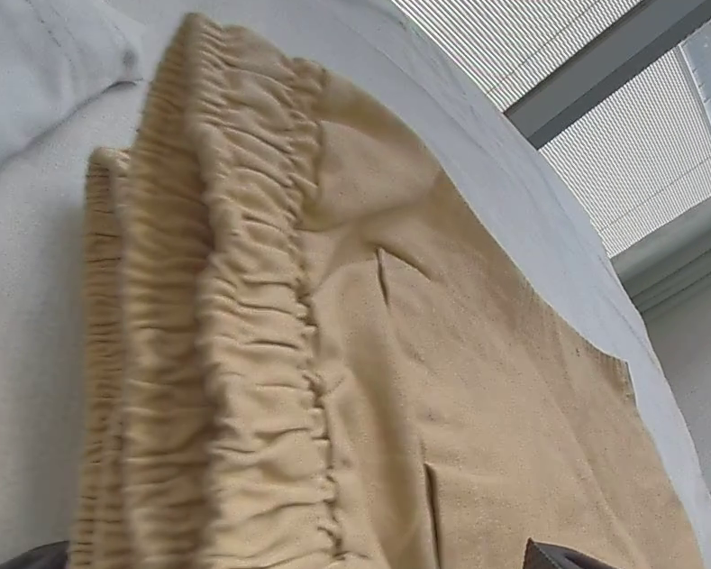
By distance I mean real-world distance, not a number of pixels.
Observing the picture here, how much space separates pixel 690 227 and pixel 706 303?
415mm

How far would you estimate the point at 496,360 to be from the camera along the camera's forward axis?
0.616 feet

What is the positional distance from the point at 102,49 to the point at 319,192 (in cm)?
9.2

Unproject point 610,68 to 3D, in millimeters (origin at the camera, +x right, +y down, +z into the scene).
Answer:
(745, -625, 1230)

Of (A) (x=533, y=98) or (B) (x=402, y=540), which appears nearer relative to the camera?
(B) (x=402, y=540)

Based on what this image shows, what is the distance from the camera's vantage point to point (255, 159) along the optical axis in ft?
0.259

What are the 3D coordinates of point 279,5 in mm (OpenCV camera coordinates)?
(-52, -212, 324)

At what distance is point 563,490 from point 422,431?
0.106 meters

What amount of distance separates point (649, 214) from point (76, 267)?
6.372ft

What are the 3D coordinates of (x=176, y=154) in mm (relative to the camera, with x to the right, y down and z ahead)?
(-29, -22, 74)

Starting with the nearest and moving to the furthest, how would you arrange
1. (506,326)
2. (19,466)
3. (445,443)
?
(19,466) → (445,443) → (506,326)

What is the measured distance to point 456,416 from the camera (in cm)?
13.7

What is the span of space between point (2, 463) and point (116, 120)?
115 millimetres

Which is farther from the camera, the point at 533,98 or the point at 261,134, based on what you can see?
the point at 533,98

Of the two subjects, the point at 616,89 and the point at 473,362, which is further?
the point at 616,89

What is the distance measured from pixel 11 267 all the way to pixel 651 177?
1852mm

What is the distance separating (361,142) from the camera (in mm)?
115

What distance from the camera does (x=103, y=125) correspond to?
0.133 meters

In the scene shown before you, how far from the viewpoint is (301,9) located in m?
0.358

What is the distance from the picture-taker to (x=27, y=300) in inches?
3.46

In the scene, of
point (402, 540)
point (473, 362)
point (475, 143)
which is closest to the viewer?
point (402, 540)

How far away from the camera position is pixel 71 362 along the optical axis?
0.292 ft

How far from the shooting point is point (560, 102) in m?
1.317
